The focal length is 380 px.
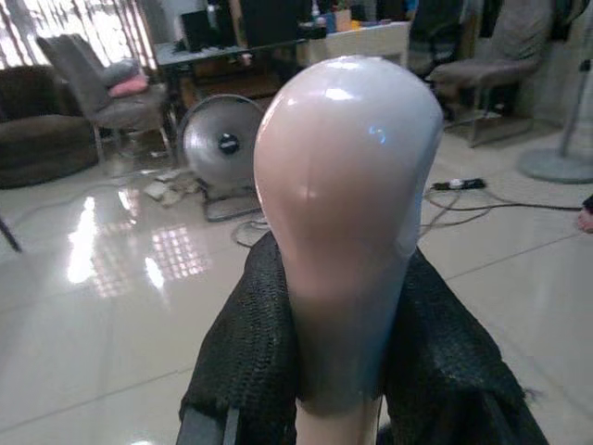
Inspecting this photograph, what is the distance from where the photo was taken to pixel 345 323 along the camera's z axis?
0.202 feet

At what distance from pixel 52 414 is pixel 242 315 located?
3.617 feet

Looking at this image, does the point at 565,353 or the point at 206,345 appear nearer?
the point at 206,345

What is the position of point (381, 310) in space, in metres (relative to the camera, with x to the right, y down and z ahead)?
(0.013, 0.015, 0.062)

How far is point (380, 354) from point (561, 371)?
1.029m

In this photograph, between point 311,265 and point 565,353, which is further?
point 565,353

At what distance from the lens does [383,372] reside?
0.245 ft

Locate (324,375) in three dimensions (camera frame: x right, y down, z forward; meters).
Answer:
(0.004, 0.028, 0.070)

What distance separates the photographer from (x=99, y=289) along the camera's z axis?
127.1 cm

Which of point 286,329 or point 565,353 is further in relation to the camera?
point 565,353

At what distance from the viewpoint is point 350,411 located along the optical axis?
3.10 inches

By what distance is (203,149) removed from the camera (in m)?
1.515

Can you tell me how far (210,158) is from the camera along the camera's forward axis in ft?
4.999

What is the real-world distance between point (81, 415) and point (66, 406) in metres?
0.056

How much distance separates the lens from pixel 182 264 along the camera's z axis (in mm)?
1341

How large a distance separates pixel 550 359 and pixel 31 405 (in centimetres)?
124.7

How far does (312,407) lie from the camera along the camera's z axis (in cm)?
7.8

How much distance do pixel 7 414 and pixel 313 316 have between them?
1.184 m

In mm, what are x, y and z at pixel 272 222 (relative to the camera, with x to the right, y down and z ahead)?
(-5, 0, 60)

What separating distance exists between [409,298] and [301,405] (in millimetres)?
31

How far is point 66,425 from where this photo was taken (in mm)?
864
